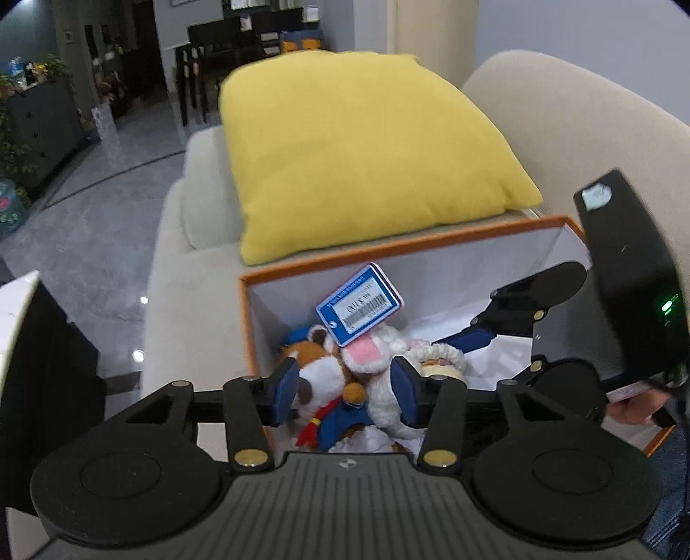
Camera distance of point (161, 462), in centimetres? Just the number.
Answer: 5.3
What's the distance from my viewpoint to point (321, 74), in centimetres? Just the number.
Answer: 37.8
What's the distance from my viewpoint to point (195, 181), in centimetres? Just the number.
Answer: 48.8
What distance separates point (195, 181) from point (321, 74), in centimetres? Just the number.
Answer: 27.4
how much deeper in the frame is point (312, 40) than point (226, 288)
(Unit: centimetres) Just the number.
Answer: 147.6
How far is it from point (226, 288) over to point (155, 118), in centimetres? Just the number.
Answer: 349.7
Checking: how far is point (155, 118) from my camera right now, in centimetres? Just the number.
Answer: 267.5
